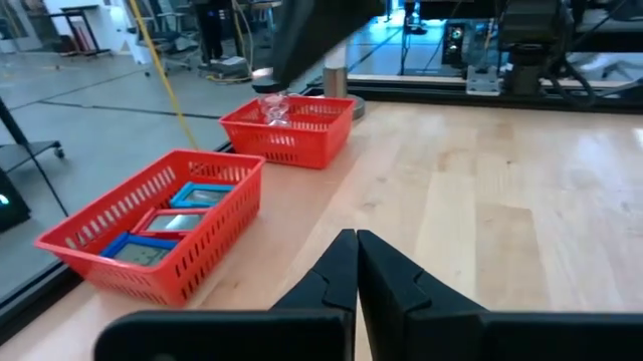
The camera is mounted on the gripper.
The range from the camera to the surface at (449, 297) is 63 mm.
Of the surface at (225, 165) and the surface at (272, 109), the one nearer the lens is the surface at (225, 165).
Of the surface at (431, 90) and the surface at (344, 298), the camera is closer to the surface at (344, 298).
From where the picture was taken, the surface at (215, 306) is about 234 mm away.
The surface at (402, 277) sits 72 mm from the camera.
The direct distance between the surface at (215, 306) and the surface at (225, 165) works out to 141 mm.
